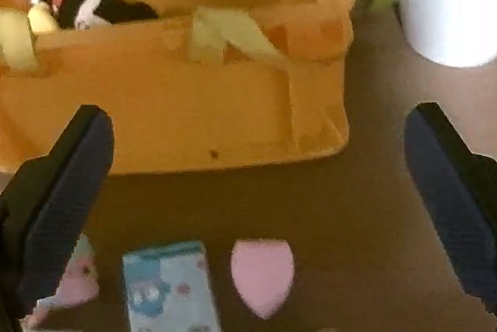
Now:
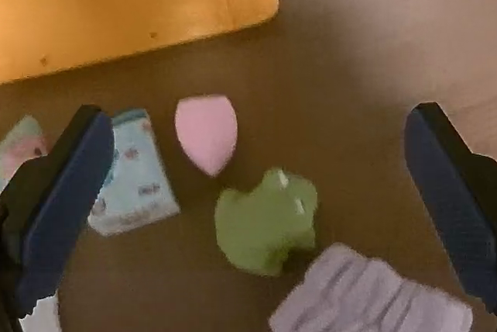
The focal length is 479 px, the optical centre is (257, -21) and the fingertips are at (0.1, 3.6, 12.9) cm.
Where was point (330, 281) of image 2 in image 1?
out of view
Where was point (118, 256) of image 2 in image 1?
out of view
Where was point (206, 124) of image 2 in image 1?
[263, 269]
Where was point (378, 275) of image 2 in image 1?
out of view
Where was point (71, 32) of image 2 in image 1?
[127, 141]
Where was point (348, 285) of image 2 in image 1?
out of view
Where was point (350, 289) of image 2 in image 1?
out of view
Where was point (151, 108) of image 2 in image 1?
[207, 240]
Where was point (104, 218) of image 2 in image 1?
out of view
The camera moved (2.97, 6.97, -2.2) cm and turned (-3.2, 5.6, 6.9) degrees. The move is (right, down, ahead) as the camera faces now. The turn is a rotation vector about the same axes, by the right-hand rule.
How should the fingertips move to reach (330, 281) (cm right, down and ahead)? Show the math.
In image 1: out of view, so can't triangulate
Depth by eye ≈ 18.2 cm
Right of the camera ≈ 3.2 cm
Down from the camera ≈ 13.5 cm
From the fingertips = (right, down, depth) − fingertips = (3.2, 13.5, 18.2) − (0.1, 3.6, 12.9) = (3.1, 9.9, 5.3) cm
Between the fingers? no
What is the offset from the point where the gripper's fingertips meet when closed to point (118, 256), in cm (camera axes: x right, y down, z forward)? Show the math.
In image 1: out of view, so can't triangulate
Depth by eye ≈ 23.6 cm
Right of the camera ≈ -8.1 cm
Down from the camera ≈ 16.1 cm
From the fingertips = (right, down, depth) − fingertips = (-8.1, 16.1, 23.6) − (0.1, 3.6, 12.9) = (-8.2, 12.5, 10.7) cm
Between the fingers? no
